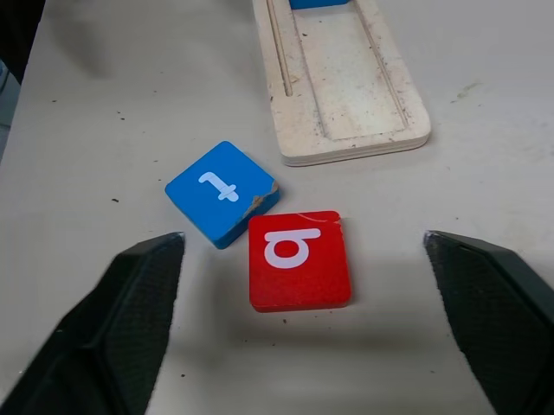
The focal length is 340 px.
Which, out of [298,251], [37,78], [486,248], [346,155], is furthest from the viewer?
[37,78]

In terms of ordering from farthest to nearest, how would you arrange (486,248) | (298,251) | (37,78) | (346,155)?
(37,78) → (346,155) → (298,251) → (486,248)

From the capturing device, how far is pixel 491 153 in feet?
0.402

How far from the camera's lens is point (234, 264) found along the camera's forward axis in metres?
0.112

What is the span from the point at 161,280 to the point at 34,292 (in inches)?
2.58

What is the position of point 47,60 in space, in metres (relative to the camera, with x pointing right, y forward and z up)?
(-0.115, 0.173, 0.075)

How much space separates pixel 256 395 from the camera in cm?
9.3

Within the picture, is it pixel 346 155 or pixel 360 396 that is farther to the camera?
pixel 346 155

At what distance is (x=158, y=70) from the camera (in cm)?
16.1

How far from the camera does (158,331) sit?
3.05 inches

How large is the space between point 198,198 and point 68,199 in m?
0.056

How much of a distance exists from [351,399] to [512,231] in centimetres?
7.3

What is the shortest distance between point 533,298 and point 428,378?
0.040 m

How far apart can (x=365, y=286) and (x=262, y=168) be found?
0.185 ft

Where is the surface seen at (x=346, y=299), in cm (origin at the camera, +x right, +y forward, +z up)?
(2.1, 9.6, -2.6)

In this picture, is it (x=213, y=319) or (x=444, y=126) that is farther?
(x=444, y=126)

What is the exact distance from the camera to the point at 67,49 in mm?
175

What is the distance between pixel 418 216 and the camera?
114 mm

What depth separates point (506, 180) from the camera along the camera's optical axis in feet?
0.383

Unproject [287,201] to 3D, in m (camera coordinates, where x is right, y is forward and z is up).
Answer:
(0.005, 0.122, 0.002)

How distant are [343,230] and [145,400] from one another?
0.074 metres

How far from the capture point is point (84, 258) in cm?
11.9

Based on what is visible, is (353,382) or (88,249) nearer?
(353,382)
